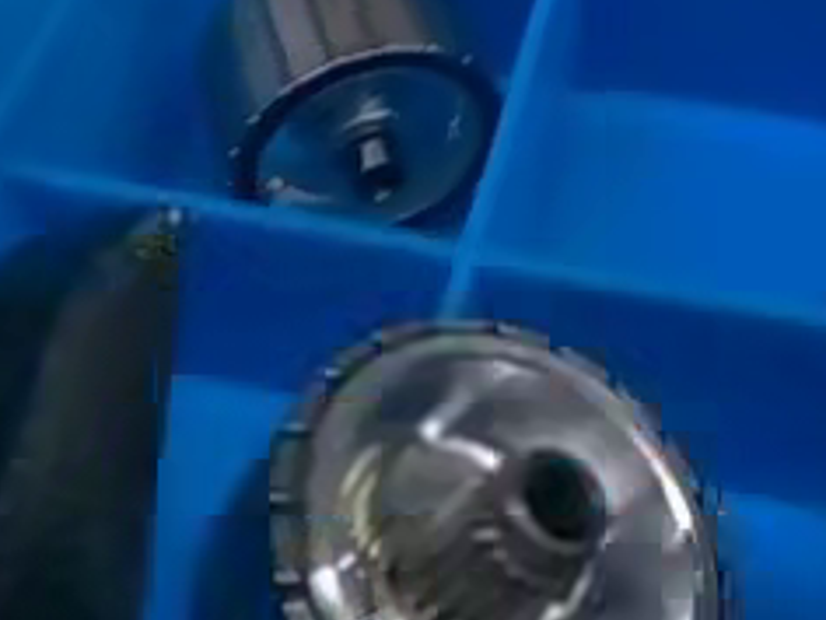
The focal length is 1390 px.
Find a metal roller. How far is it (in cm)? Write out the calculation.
Position in the image: (495, 562)
Opposite edges: (201, 584), (722, 584)
Size in the image = 722 − 201 = 521 px
True size ≈ 4.4 cm
Distance from the camera = focal length × true size ÷ size in the image = 1390 × 4.4 ÷ 521 = 11.7 cm
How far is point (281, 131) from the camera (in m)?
0.166
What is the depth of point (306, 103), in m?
0.165
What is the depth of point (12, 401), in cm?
7.3
